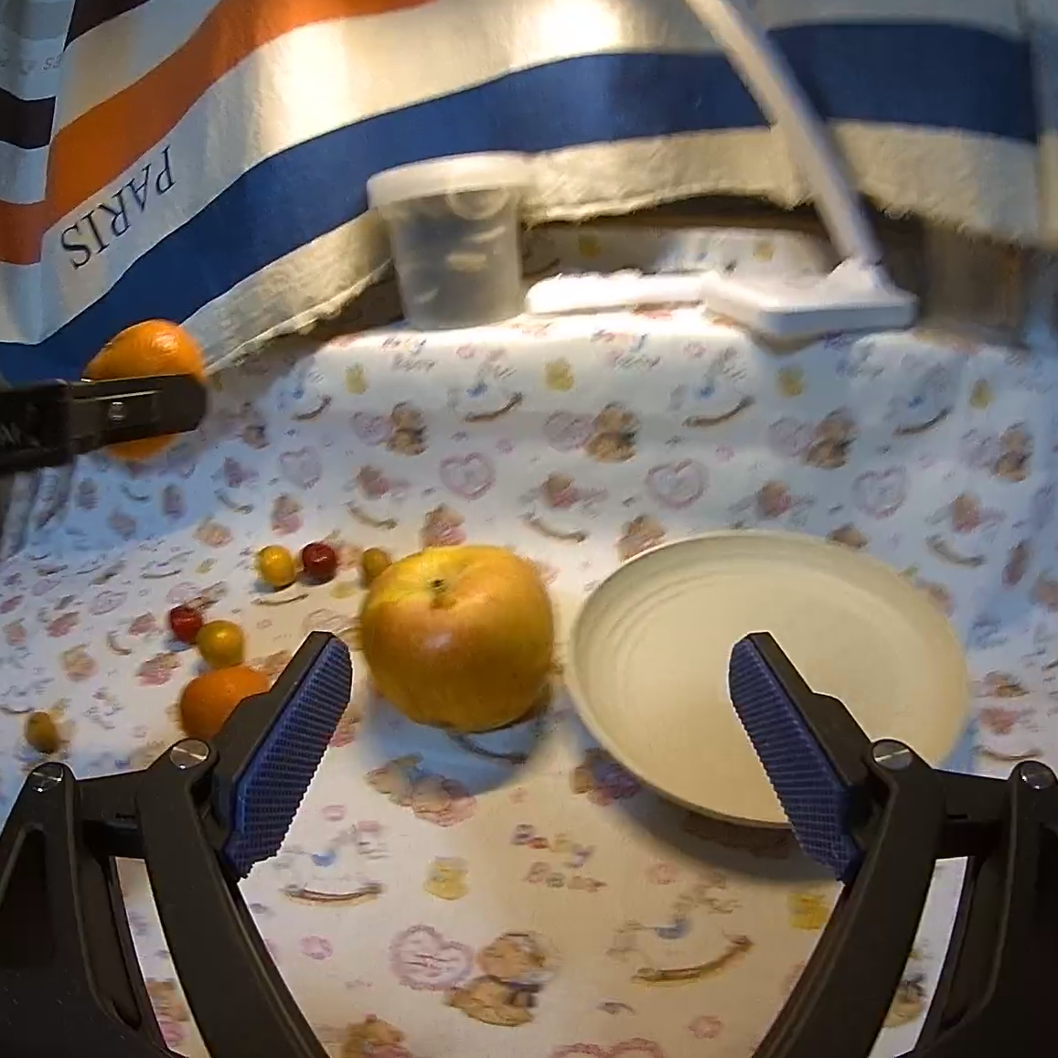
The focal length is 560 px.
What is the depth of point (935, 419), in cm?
27.8
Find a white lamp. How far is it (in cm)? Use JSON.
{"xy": [853, 296], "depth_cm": 27.9}
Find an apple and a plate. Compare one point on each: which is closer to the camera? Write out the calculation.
Apple: pixel (457, 630), depth ~ 20.1 cm
Plate: pixel (656, 635), depth ~ 27.9 cm
Depths: 20.1 < 27.9
Closer: apple
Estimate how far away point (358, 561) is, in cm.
37.2
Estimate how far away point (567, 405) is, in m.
0.324
